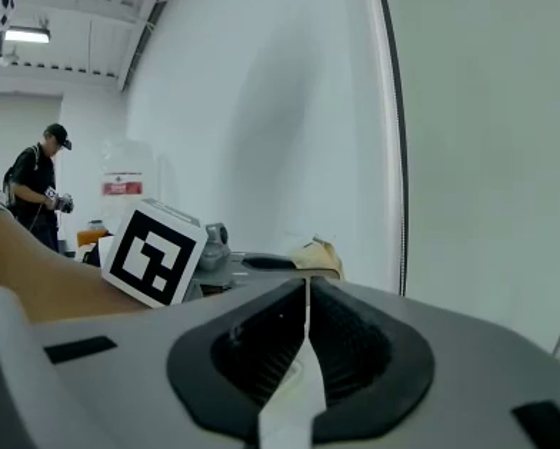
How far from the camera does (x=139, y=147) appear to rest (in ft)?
2.946

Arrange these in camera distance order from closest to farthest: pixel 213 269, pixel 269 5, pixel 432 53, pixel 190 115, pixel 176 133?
pixel 213 269
pixel 432 53
pixel 269 5
pixel 190 115
pixel 176 133

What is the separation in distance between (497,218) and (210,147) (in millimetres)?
681

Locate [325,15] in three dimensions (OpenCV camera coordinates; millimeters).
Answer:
(68, -347, 249)

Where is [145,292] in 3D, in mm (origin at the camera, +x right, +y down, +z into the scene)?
(-96, 52, 149)

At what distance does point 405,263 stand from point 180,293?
399mm

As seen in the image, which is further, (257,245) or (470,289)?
(257,245)

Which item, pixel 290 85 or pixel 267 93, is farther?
pixel 267 93

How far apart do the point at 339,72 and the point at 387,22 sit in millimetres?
253

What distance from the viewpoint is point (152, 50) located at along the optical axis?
134.7 centimetres

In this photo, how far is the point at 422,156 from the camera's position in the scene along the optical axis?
332 millimetres

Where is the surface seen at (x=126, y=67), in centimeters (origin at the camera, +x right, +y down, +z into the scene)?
(-210.6, -187.6, 207.0)

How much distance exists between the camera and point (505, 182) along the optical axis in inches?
9.41

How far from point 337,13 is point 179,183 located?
770 millimetres

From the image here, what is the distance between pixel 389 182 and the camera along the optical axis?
0.367m

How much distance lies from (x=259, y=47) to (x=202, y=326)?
1.708 ft

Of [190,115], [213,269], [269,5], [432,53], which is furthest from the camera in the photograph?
[190,115]

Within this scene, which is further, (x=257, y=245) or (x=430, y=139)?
(x=257, y=245)

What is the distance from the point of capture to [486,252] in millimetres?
282

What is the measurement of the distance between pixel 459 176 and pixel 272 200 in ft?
1.138

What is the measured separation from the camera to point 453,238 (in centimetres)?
32.1

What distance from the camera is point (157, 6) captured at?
116.2cm

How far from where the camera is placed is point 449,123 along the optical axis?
0.925 feet
